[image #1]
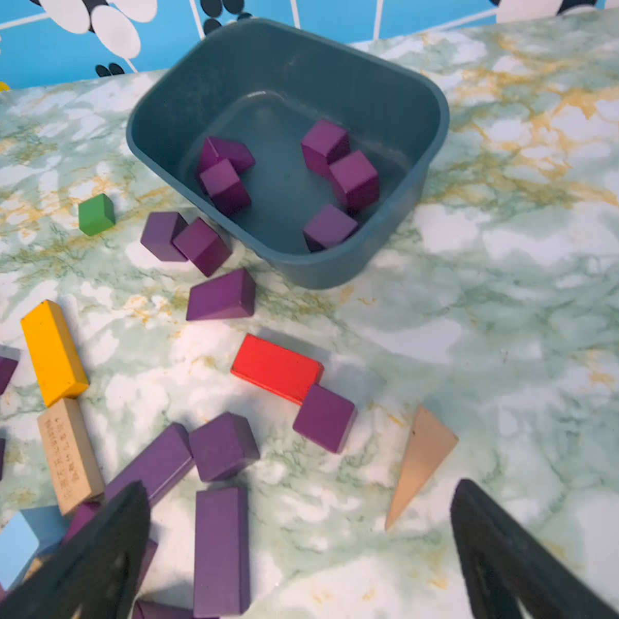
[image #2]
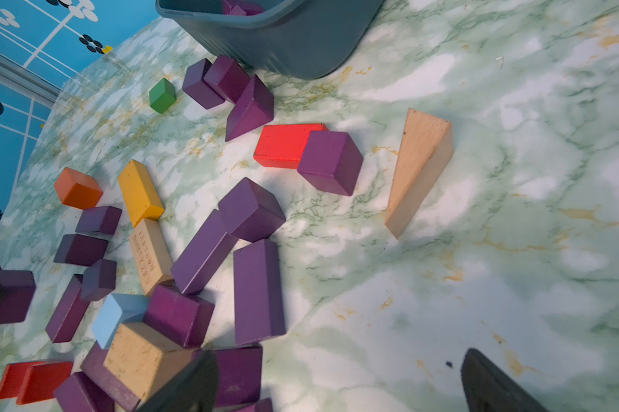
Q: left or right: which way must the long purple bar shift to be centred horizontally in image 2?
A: right
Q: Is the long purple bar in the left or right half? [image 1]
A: left
